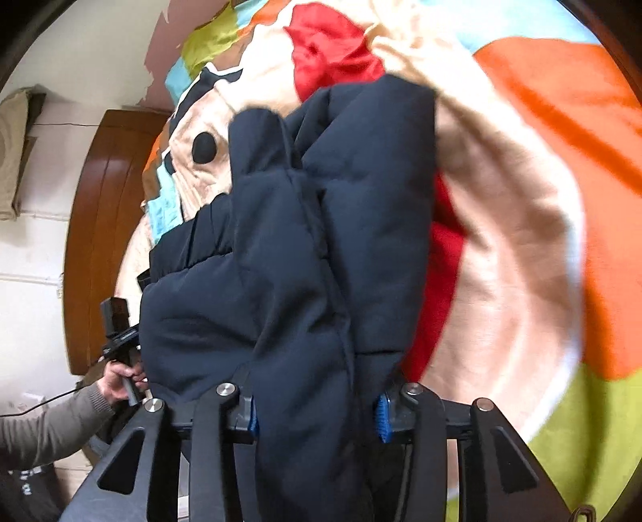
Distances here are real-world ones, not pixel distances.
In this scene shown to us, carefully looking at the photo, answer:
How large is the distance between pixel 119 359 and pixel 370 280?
0.512 meters

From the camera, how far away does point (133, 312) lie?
0.700 metres

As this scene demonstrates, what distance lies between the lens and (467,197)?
0.297 ft

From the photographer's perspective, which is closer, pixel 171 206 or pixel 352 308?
pixel 352 308

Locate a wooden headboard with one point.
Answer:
[100,241]

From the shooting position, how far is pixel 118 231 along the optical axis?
893 millimetres

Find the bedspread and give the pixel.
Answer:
[542, 201]

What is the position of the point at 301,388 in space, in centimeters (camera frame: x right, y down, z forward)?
(-0.5, 3.3, 6.9)

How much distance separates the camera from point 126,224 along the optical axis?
920 mm

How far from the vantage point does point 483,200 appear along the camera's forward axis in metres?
0.084

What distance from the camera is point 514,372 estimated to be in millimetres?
70

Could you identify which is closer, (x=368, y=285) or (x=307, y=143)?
(x=368, y=285)

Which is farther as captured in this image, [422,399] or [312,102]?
[312,102]

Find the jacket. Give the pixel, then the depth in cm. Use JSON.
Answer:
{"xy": [321, 241], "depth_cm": 8.1}

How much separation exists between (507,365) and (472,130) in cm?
10.2

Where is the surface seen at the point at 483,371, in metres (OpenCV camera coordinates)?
(0.070, 0.039, 0.081)

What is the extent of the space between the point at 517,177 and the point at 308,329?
9.9 centimetres

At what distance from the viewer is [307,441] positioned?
6.3cm

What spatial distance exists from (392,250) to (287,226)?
0.037 m

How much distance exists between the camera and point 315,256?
79 mm
